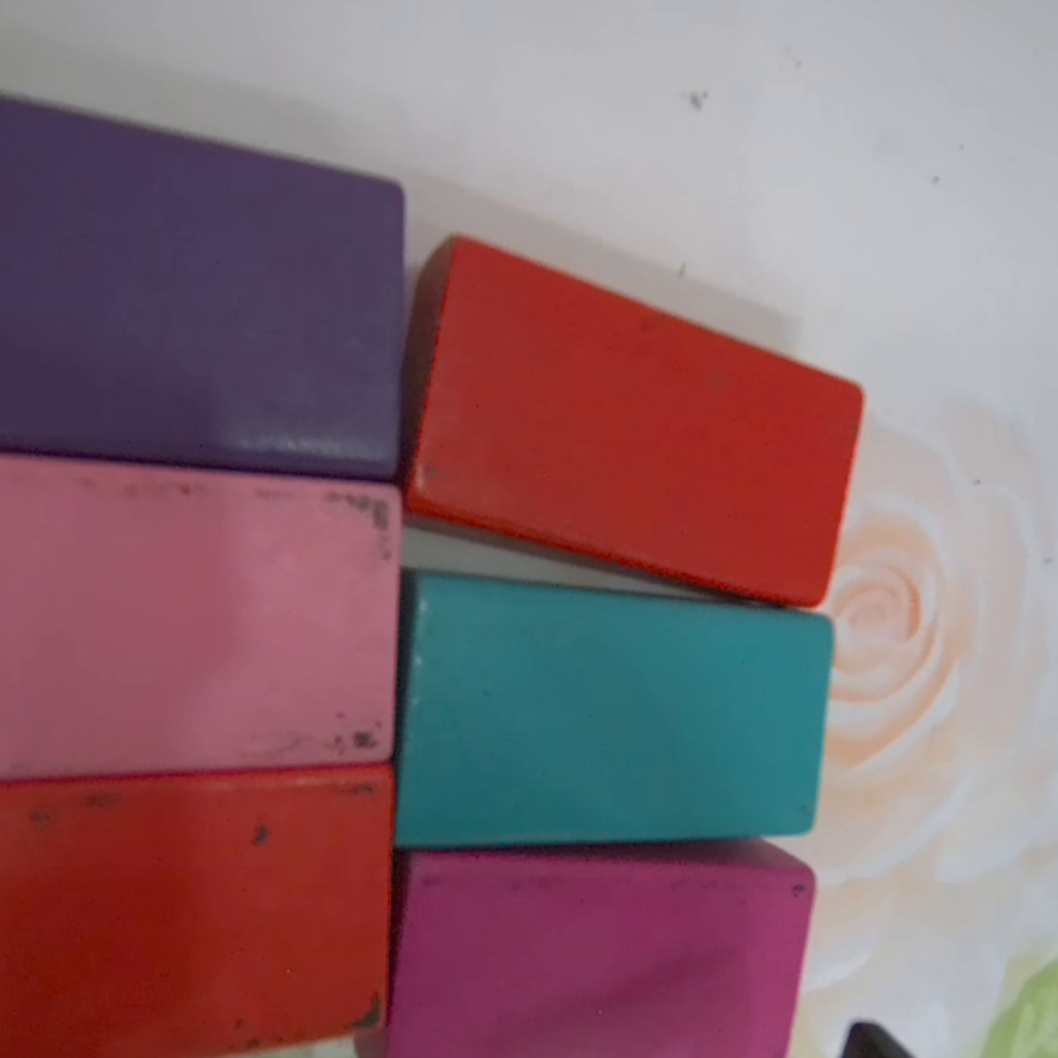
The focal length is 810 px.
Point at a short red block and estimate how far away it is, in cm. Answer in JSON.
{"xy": [630, 425], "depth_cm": 9.9}
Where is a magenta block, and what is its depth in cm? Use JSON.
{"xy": [588, 978], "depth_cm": 10.3}
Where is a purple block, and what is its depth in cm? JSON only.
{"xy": [35, 263], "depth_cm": 7.2}
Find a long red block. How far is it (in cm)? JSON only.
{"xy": [35, 934], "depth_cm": 7.5}
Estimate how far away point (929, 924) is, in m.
0.143
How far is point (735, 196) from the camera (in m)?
0.115
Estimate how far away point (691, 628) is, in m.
0.104
